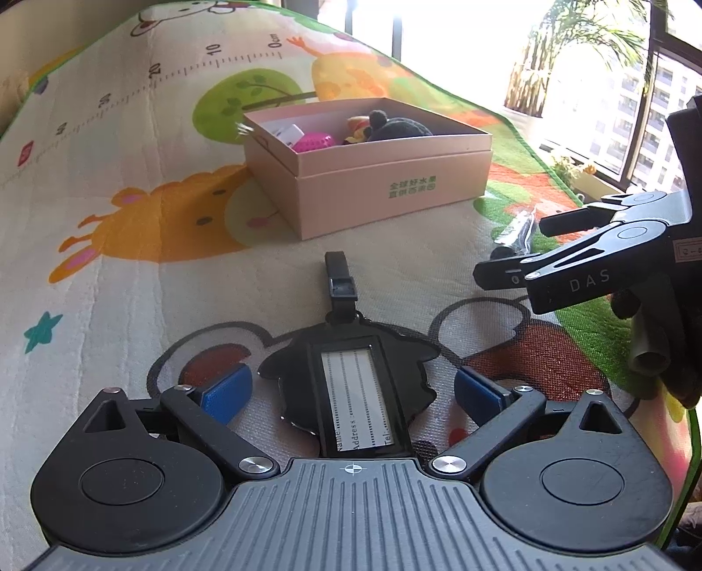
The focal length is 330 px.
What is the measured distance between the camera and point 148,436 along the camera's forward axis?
6.3cm

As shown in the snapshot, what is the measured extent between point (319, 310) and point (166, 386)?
0.100 m

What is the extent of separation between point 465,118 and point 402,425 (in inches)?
20.84

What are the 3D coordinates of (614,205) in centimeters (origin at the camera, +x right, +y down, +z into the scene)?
(19.8, -6.4, 18.2)

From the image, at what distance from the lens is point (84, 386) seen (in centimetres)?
14.1

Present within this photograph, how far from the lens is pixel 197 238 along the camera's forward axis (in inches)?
9.94

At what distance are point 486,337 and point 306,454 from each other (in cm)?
11.7

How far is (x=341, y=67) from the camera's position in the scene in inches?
17.88

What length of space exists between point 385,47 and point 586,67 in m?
1.747

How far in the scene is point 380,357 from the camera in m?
0.160

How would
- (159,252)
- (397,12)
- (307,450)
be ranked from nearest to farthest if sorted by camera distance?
(307,450), (159,252), (397,12)

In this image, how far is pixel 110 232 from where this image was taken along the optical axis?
0.268 m

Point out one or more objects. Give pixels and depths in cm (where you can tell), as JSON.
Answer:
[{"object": "play mat", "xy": [132, 272], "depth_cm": 22.0}, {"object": "pink ball", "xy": [314, 143]}, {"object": "dark plush toy", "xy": [397, 130], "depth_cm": 24.9}, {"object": "pink box", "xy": [373, 185], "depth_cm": 24.2}, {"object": "black luggage tag", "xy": [351, 387], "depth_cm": 14.8}]

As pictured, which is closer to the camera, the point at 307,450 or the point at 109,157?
the point at 307,450

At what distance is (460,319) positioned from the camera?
18.8 centimetres

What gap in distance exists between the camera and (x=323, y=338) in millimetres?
169

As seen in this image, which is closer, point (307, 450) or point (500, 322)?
point (307, 450)

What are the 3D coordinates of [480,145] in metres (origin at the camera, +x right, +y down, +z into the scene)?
(0.120, -0.136, 0.269)
